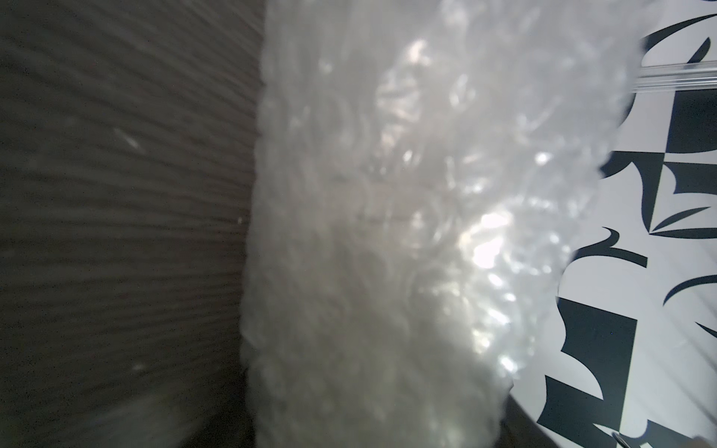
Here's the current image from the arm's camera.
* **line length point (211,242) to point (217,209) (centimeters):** 0.9
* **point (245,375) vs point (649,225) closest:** point (245,375)
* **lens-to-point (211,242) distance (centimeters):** 6.7
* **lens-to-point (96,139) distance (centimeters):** 4.5
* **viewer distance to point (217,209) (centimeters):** 6.6
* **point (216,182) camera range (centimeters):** 6.4
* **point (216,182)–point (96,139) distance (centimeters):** 2.2
